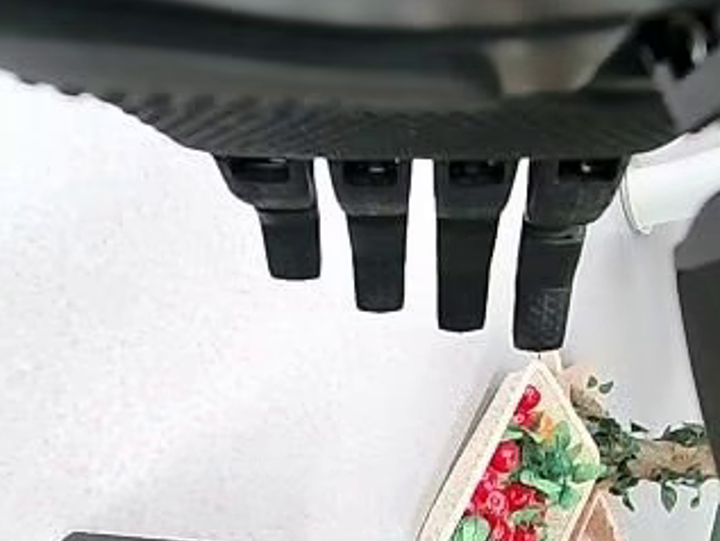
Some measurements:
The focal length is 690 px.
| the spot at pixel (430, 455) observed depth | 100.0 cm |
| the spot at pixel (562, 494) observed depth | 105.2 cm |
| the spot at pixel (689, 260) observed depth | 7.2 cm |
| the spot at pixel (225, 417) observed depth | 74.9 cm |
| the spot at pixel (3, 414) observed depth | 58.8 cm |
